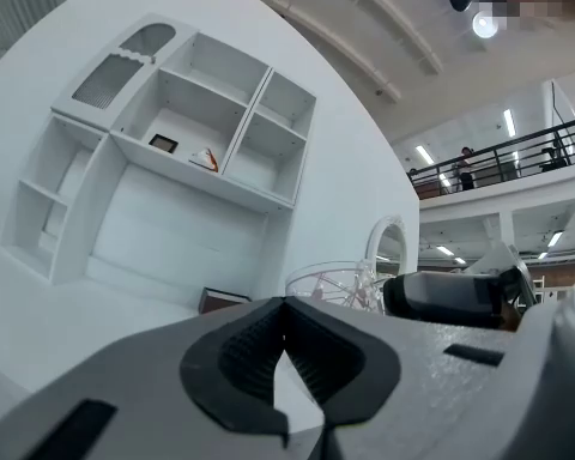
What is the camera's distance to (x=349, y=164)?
1.230m

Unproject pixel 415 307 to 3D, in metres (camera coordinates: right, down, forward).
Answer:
(0.080, 0.050, 0.099)

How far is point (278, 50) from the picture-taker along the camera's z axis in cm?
98.1

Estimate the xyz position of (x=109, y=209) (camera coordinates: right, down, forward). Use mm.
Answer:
(-723, -66, 548)

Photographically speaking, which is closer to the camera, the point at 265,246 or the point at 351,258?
the point at 265,246

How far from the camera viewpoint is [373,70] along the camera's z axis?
3170 mm

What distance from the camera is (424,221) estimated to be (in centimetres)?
322.8

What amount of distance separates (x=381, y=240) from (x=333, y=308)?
5.298 feet

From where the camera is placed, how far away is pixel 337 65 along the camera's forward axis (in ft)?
10.815

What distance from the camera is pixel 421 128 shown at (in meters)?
3.549

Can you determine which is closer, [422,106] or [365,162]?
[365,162]

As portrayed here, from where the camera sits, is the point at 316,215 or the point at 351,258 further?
the point at 351,258

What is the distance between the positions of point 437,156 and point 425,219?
2714mm

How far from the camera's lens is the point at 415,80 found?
118.94 inches

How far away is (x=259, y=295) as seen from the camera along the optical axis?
73.6cm

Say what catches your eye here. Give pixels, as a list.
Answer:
- cup (338, 284)

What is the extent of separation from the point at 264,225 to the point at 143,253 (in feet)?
1.813

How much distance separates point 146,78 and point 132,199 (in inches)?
18.84
